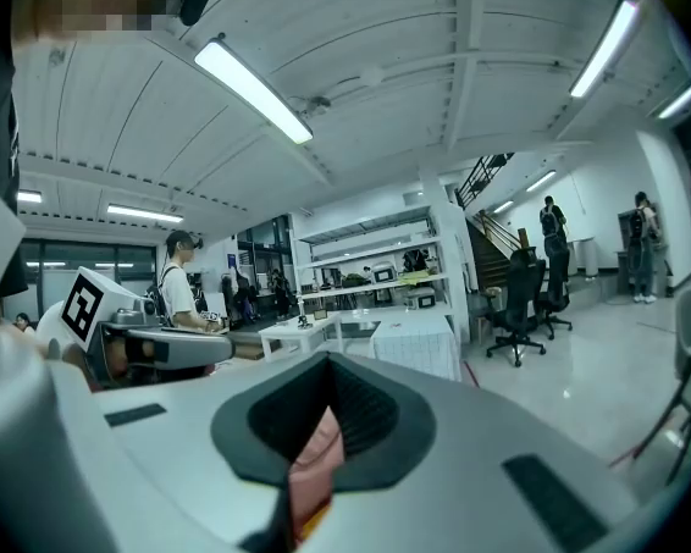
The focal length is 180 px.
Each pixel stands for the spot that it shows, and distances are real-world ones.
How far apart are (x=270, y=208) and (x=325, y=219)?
1540 mm

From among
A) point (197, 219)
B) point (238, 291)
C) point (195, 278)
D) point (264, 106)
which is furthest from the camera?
point (238, 291)

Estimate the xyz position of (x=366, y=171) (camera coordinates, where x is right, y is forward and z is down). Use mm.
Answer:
(345, 2572, -1604)

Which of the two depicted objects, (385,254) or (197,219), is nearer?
(385,254)

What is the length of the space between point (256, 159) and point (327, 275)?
1916mm

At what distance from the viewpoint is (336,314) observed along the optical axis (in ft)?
7.234

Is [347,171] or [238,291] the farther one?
[238,291]

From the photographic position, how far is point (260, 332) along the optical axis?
1659 millimetres

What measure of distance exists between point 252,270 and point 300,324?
334.6 centimetres

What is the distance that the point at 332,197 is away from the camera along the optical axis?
2.964 metres

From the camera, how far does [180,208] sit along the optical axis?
7.365 ft

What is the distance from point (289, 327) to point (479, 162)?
18.556 ft

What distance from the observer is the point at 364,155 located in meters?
2.342

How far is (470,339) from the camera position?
7.143 feet

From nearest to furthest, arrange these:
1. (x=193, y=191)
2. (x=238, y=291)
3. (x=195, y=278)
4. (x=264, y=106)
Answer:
(x=264, y=106) → (x=193, y=191) → (x=195, y=278) → (x=238, y=291)

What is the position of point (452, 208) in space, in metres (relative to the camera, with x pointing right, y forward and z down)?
(2.309, 3.528, -1.432)

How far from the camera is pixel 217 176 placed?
195.6cm

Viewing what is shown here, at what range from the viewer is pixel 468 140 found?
206.3 cm

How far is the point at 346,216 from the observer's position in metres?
4.245

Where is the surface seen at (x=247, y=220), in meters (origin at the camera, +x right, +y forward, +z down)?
(-1.965, 3.296, -1.118)

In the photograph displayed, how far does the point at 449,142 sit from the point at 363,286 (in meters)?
2.249

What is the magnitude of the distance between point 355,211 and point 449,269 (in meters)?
2.714

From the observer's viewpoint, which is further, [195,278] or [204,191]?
[195,278]
